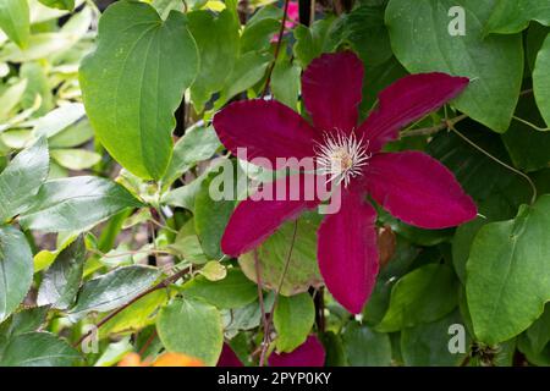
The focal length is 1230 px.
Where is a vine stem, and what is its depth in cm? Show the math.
Position in the image: (276, 297)
Opposite edges: (259, 365), (297, 219)
Span in pixels = √((297 - 259)² + (365 - 219)²) = 151 px
Physical span ≈ 8.2 cm
Distance from the camera = focal length × physical span / span in pixels = 1230 × 8.2 / 151 = 66.8 cm
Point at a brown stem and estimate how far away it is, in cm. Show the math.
Position in the image: (135, 299)
Opposite edges: (73, 345), (190, 266)
Span in pixels = √((190 - 73)² + (345 - 266)²) = 141 px
Physical span ≈ 7.8 cm
Distance from the camera = focal length × physical span / span in pixels = 1230 × 7.8 / 141 = 68.0 cm
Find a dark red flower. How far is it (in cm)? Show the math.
Position in the image: (346, 166)
Opposite edges: (224, 144), (451, 174)
Span in pixels = √((451 - 224)² + (174 - 144)²) = 229 px
Physical span ≈ 11.6 cm
Distance from the camera = focal length × physical span / span in pixels = 1230 × 11.6 / 229 = 62.3 cm
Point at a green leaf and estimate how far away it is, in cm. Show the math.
Position in the image: (76, 204)
Opposite edges: (21, 215), (130, 193)
Span in pixels = √((130 - 21)² + (215 - 193)²) = 111 px
Physical span ≈ 5.8 cm
Distance from the camera = focal length × physical span / span in pixels = 1230 × 5.8 / 111 = 64.3 cm
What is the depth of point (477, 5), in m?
0.61
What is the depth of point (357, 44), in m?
0.67
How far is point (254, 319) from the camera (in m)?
0.76
